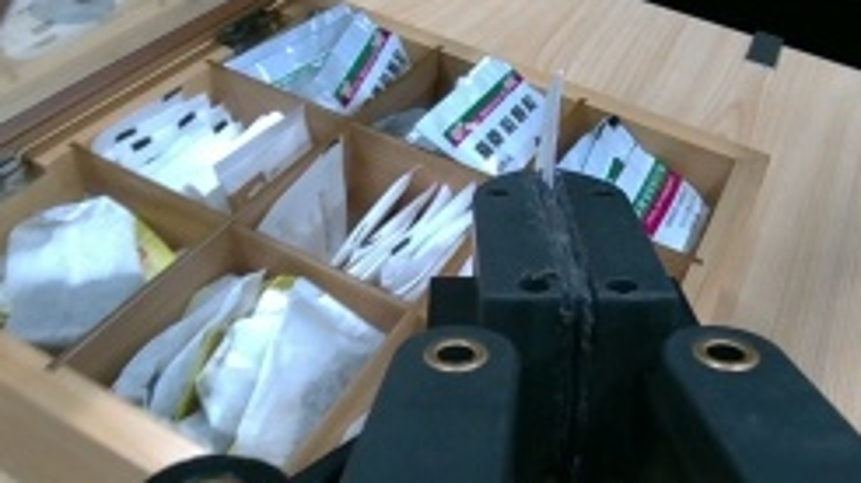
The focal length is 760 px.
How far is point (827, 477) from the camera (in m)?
0.06
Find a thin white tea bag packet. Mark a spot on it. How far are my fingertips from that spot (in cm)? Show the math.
Where the fingertips would meet: pixel (559, 299), depth ≈ 11.2 cm
Thin white tea bag packet: pixel (75, 271), depth ≈ 23.6 cm
Ahead = object depth - fingertip depth = 23.6 - 11.2 = 12.4 cm
Right of the fingertips ≈ -13.9 cm
Down from the fingertips ≈ -0.1 cm
Total distance = sqrt(ahead^2 + right^2 + down^2) = sqrt(12.4^2 + (-13.9)^2 + (-0.1)^2) = 18.6 cm
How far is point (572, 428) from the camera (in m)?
0.09
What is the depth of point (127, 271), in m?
0.24
